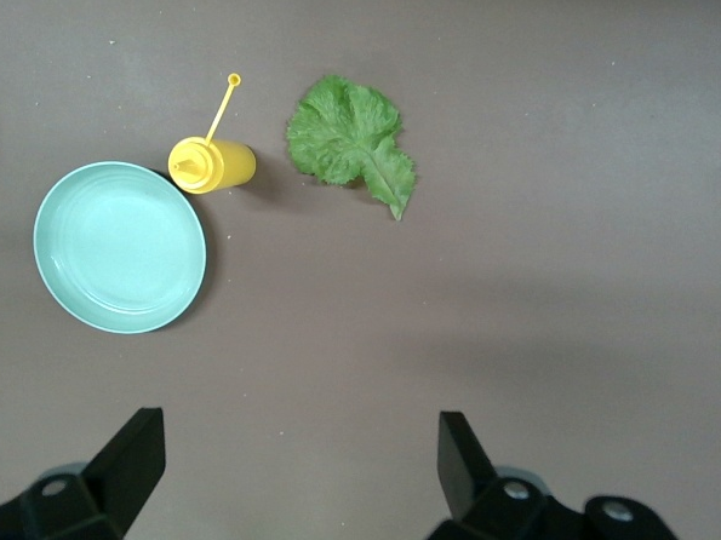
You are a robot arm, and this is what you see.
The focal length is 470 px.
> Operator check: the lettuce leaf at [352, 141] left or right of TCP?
Right.
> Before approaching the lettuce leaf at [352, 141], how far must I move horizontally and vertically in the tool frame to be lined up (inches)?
1.2 in to the right, 5.5 in up.
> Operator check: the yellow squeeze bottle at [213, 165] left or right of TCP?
Left.
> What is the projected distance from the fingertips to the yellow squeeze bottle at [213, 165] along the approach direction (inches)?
9.4 in.
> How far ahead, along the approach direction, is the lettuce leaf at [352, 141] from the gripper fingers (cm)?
37.0 cm.
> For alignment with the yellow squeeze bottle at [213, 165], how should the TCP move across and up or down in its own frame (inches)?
3.5 in to the left, 4.1 in up.
